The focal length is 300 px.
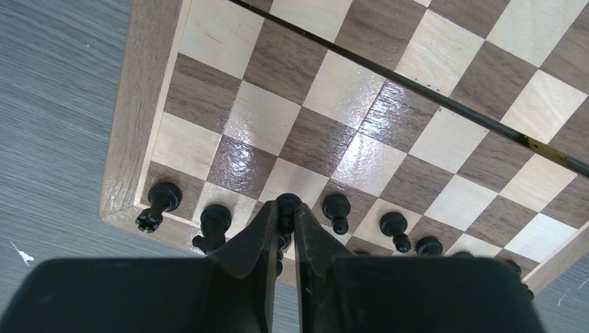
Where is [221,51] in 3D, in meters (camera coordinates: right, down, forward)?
(-0.031, -0.053, 0.135)

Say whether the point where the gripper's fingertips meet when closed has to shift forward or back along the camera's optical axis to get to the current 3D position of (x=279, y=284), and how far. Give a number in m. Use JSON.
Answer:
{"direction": "forward", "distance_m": 0.085}

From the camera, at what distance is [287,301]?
24.4 cm

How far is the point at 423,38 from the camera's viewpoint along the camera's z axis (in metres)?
0.132

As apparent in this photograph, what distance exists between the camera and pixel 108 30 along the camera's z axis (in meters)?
0.155

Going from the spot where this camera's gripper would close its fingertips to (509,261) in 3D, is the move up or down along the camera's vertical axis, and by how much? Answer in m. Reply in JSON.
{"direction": "down", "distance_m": 0.040}

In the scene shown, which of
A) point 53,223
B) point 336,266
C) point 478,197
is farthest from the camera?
point 53,223

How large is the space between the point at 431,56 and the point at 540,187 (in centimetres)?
10.2

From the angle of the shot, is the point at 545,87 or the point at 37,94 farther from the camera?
the point at 37,94

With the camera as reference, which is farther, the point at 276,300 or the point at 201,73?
the point at 276,300

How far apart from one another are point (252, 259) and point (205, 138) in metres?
0.094

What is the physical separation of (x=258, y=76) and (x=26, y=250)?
0.736 ft

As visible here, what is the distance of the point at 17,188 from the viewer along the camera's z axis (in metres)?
0.197

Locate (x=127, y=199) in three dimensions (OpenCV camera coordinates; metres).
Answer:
(-0.093, 0.017, 0.171)

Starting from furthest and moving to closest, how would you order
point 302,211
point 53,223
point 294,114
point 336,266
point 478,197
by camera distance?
point 53,223, point 478,197, point 294,114, point 302,211, point 336,266

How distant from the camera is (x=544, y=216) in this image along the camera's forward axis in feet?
0.573

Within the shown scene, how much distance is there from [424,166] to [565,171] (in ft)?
0.254

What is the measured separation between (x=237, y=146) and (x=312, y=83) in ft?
0.163

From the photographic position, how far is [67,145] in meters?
0.183

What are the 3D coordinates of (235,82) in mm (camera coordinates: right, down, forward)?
(-26, -41, 140)

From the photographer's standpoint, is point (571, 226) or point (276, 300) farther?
point (276, 300)

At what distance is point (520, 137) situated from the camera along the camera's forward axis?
0.508ft

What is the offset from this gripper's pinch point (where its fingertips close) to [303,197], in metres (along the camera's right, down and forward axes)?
(0.010, -0.003, 0.020)

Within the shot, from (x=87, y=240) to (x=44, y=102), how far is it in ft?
0.333

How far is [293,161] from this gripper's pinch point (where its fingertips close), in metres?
0.025

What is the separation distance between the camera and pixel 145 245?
0.219 metres

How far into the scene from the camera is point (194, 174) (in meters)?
0.163
